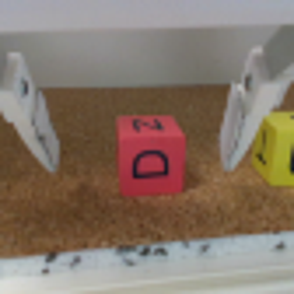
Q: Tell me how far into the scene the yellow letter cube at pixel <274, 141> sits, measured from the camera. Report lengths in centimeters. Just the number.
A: 20.1
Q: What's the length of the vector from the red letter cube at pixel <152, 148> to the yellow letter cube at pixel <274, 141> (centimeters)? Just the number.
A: 6.8
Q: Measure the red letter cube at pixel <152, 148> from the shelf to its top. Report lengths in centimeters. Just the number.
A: 3.4
